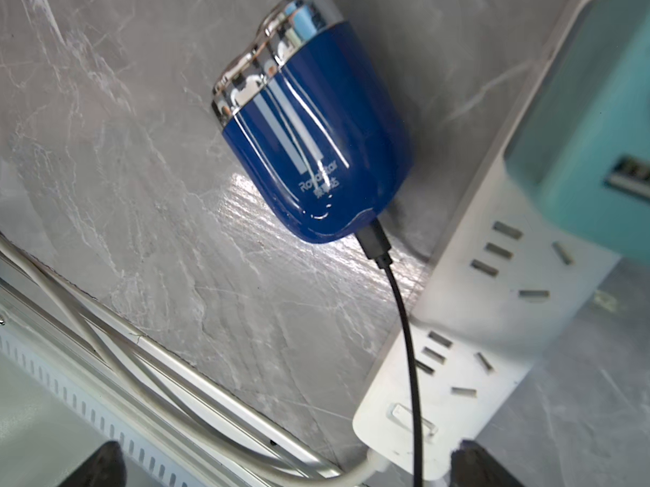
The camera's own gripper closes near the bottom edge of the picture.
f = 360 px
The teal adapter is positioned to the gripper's right.
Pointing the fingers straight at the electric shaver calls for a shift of 0 inches right and 3 inches up.
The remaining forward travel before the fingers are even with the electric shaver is 2 inches.
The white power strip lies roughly 3 inches from the fingertips.
